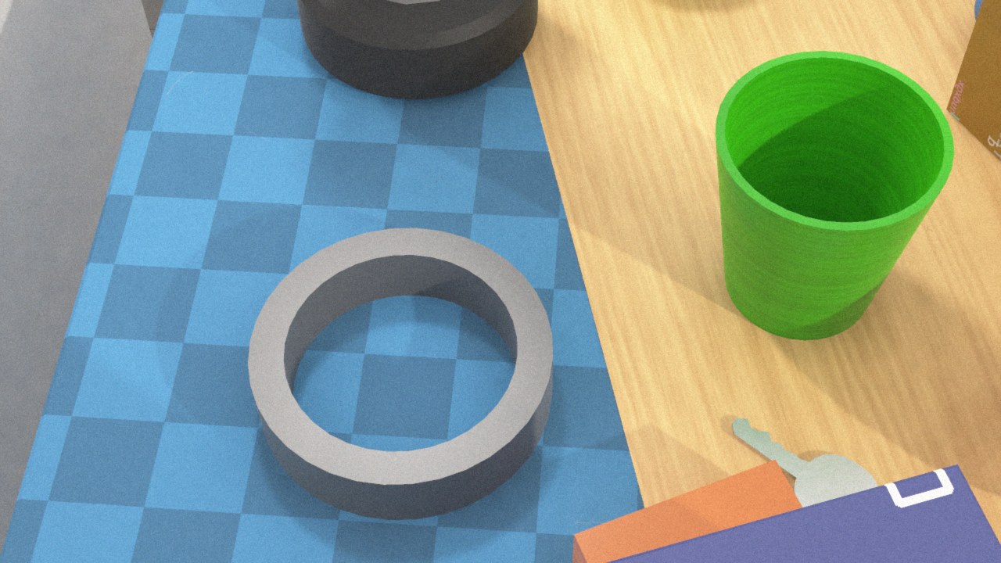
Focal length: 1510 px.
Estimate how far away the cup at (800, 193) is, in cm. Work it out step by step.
Actual size: about 9.4 cm
Endpoints: (733, 302), (883, 63)
Size in pixels = sqrt((883 - 733)^2 + (302 - 63)^2) = 282 px
Distance = focal length * actual size / size in pixels = 1510 * 9.4 / 282 = 50.3 cm
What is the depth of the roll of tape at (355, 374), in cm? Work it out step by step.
Actual size: about 9.8 cm
Endpoints: (249, 374), (552, 374)
Size in pixels = 552 - 249 = 303 px
Distance = focal length * actual size / size in pixels = 1510 * 9.8 / 303 = 48.8 cm
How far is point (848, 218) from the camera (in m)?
0.533
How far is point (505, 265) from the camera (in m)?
0.510
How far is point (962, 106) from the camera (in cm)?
56.9
